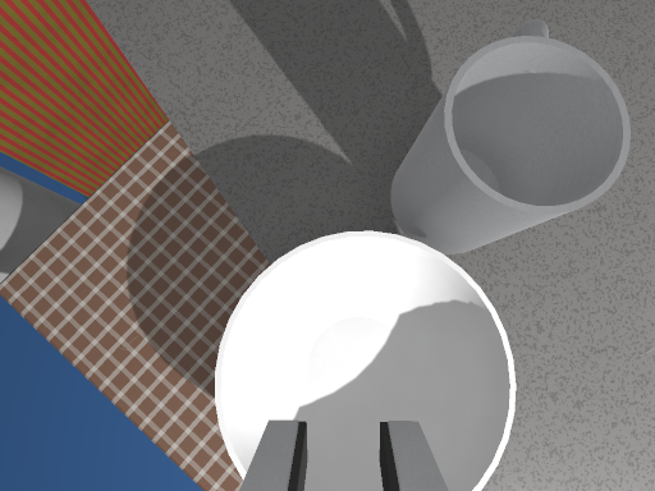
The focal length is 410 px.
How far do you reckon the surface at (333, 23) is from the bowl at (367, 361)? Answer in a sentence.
The distance of the surface at (333, 23) from the bowl at (367, 361) is about 22.7 cm.

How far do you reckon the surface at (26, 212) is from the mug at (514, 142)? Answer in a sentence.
The distance of the surface at (26, 212) from the mug at (514, 142) is about 31.4 cm.

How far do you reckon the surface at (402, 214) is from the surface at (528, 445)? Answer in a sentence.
The distance of the surface at (402, 214) from the surface at (528, 445) is about 15.7 cm.

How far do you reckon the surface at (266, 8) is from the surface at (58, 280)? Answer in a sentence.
The distance of the surface at (266, 8) from the surface at (58, 280) is about 22.4 cm.

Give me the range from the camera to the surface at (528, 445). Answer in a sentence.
From the lens, the surface at (528, 445) is about 24.4 cm away.

